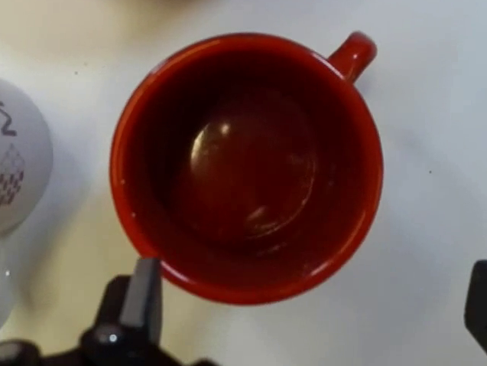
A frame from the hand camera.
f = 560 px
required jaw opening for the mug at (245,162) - 94mm
